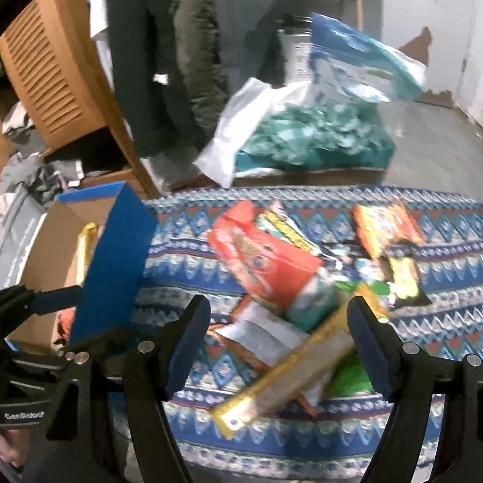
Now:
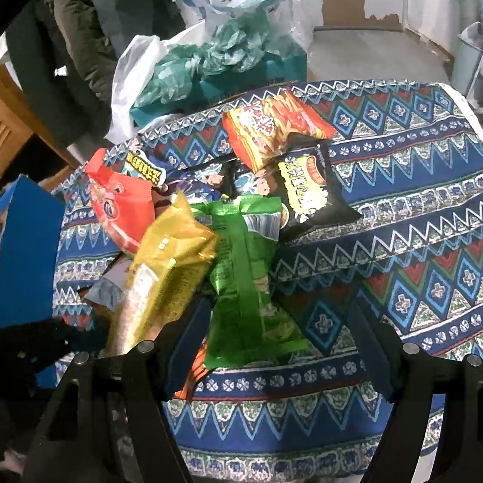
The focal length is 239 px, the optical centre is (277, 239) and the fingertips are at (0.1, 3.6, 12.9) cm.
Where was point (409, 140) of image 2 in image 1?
[465, 250]
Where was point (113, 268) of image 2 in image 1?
[246, 311]
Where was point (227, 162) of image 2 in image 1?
[351, 247]
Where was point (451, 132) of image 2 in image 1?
out of view
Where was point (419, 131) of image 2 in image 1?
[473, 244]
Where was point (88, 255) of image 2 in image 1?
[200, 287]
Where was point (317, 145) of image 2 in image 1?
[412, 247]
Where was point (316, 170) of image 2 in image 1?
[413, 270]
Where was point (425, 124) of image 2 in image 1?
[477, 239]
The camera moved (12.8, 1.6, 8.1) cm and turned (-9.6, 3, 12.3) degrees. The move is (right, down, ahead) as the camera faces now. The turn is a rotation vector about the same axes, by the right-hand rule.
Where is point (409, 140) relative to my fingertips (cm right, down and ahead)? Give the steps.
Match in image 1: (465, 250)
Lens distortion: too large to triangulate
Estimated depth ≈ 22.2 cm
Right of the camera ≈ 14.7 cm
Down from the camera ≈ -11.1 cm
From the fingertips = (right, down, depth) - fingertips = (14.7, -11.1, 22.2) - (0.1, 3.6, 12.9) = (14.6, -14.7, 9.3) cm
Between the fingers? no
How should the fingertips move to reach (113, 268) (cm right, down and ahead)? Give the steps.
Match in image 1: (246, 311)
Lens distortion: too large to triangulate
Estimated depth ≈ 19.2 cm
Right of the camera ≈ -16.0 cm
Down from the camera ≈ 2.8 cm
From the fingertips = (right, down, depth) - fingertips = (-16.0, 2.8, 19.2) - (0.1, 3.6, 12.9) = (-16.1, -0.8, 6.3) cm
Between the fingers? no
